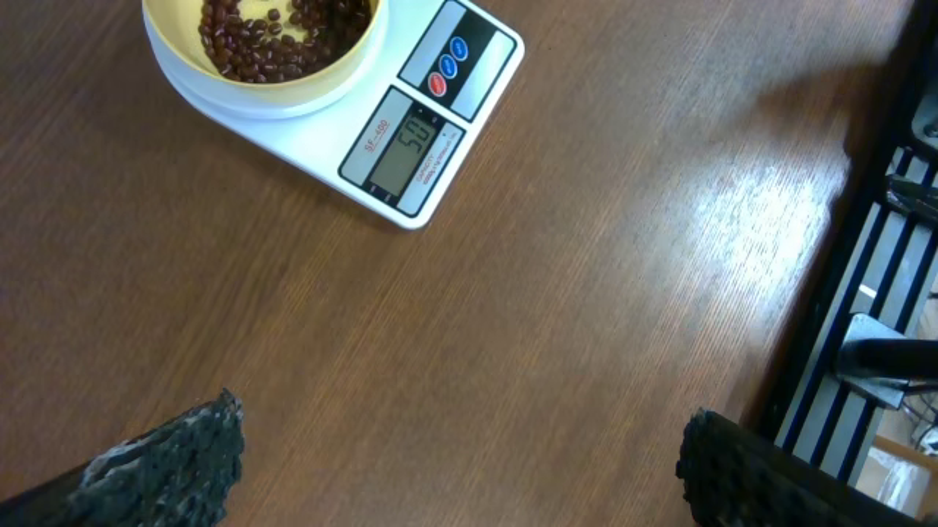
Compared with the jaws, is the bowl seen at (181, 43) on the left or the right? Left
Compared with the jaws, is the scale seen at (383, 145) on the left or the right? Left
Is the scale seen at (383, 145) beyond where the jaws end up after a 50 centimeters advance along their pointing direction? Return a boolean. False
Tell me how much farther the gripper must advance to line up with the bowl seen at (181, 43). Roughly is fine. 20 centimeters
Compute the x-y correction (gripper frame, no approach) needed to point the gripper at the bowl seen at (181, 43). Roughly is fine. 15 centimeters left / 7 centimeters up
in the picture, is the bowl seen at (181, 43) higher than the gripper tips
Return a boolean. True
